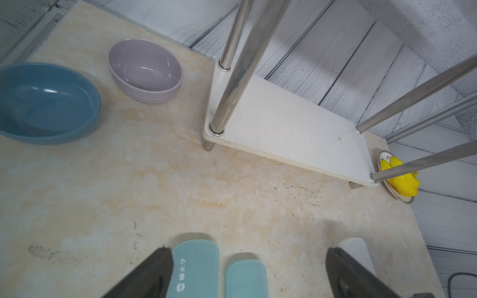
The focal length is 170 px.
- the blue bowl at [50, 101] distance (gripper tips): 35 cm
- camera-to-smaller lilac bowl at [144, 67] distance: 32 cm
- L/R offset from the jaws to the smaller lilac bowl at [144, 67]: left by 19 cm
- EE vertical move in image to aim at the smaller lilac bowl at [144, 67]: up
